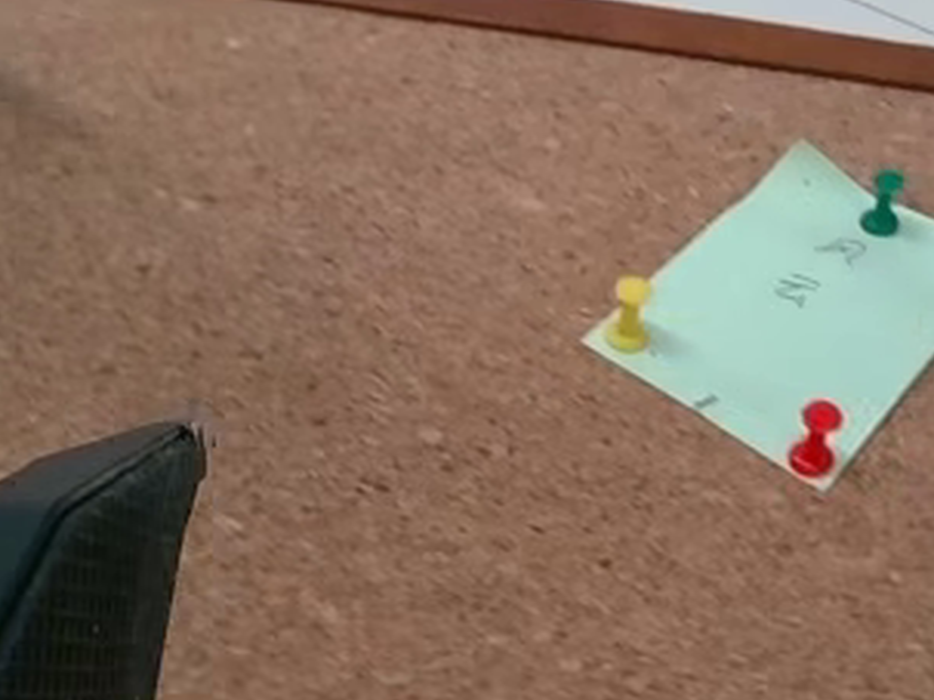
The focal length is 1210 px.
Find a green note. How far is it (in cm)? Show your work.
Pixel: (793, 316)
Edge pixels: (709, 226), (907, 389)
Span in the image = √((907 − 709)² + (389 − 226)²) = 256 px
Physical span ≈ 5.1 cm
Depth = focal length × physical span / span in the image = 1210 × 5.1 / 256 = 24.1 cm
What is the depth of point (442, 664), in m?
0.171
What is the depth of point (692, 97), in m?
0.274
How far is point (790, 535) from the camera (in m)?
0.191
